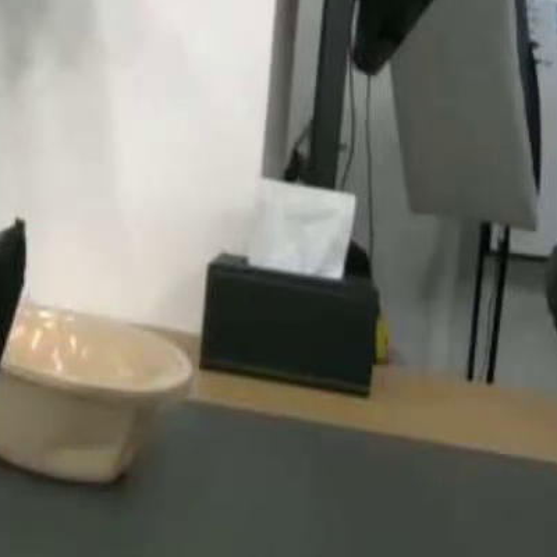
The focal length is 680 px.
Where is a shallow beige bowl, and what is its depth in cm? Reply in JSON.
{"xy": [81, 387], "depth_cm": 43.5}
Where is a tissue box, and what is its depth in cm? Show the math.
Position in the image: (276, 325)
Edges: (205, 310), (375, 339)
Size in the image = sqrt((375 - 205)^2 + (339 - 310)^2) = 172 px
True size: about 19.8 cm
Depth = focal length * true size / size in the image = 680 * 19.8 / 172 = 78.3 cm
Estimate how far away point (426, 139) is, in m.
2.13
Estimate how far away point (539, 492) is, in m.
0.57
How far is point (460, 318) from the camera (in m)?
3.09
